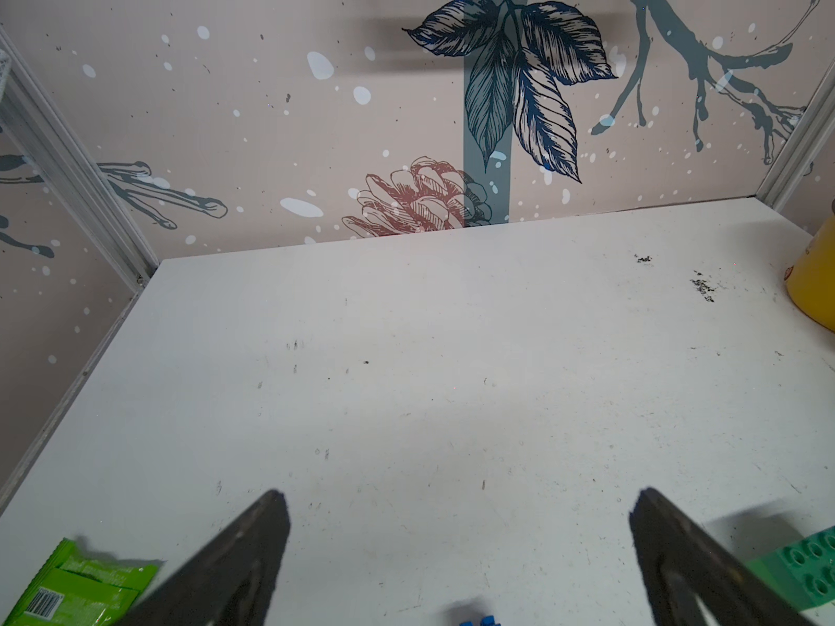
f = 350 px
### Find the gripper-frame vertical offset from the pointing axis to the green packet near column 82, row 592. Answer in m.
0.211m down

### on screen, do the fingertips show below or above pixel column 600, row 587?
above

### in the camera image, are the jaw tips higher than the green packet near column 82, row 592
yes

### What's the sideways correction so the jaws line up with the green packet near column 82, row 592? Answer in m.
0.282m to the left

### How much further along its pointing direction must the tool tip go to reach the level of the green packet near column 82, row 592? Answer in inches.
3.3in

